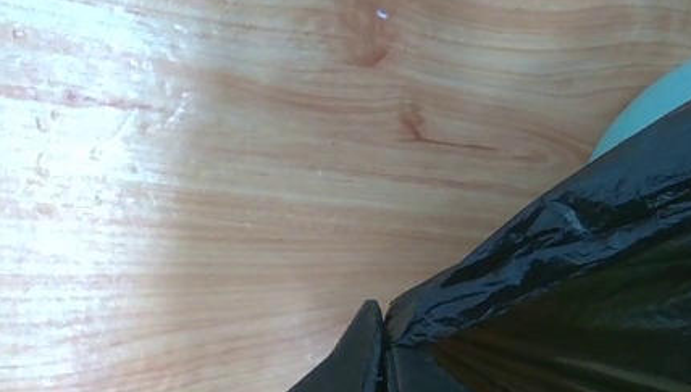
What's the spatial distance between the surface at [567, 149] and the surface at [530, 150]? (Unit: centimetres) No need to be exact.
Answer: The vector from the surface at [567, 149] to the surface at [530, 150] has a length of 1 centimetre.
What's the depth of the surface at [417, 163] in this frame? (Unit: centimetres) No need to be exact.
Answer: In camera coordinates, the surface at [417, 163] has a depth of 17 centimetres.
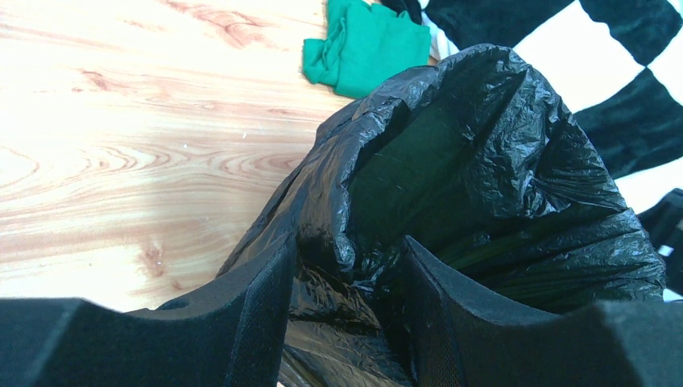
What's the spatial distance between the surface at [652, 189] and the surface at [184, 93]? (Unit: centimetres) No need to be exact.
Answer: The vector from the surface at [652, 189] to the surface at [184, 93] has a length of 69 centimetres.
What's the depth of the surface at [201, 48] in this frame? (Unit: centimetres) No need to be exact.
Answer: In camera coordinates, the surface at [201, 48] has a depth of 39 centimetres.
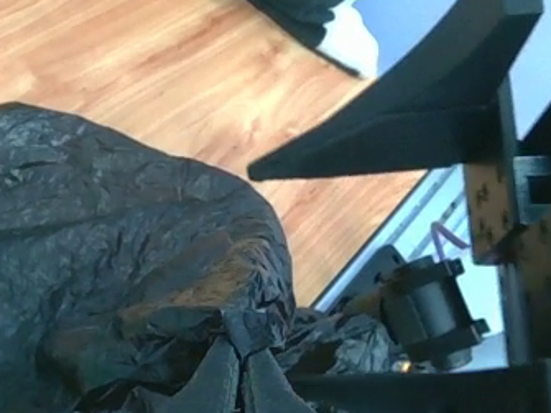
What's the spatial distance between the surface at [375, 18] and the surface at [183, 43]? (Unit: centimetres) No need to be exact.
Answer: The vector from the surface at [375, 18] to the surface at [183, 43] has a length of 27 centimetres.
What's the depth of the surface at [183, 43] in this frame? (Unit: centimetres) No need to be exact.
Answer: In camera coordinates, the surface at [183, 43] has a depth of 66 centimetres.
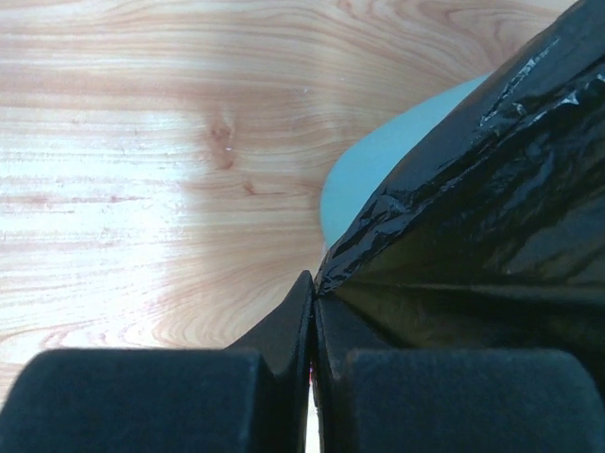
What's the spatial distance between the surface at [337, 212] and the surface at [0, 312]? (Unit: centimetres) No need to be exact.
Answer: The vector from the surface at [337, 212] to the surface at [0, 312] has a length of 20 centimetres.
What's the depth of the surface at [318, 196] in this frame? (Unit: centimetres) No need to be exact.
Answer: In camera coordinates, the surface at [318, 196] has a depth of 26 centimetres.
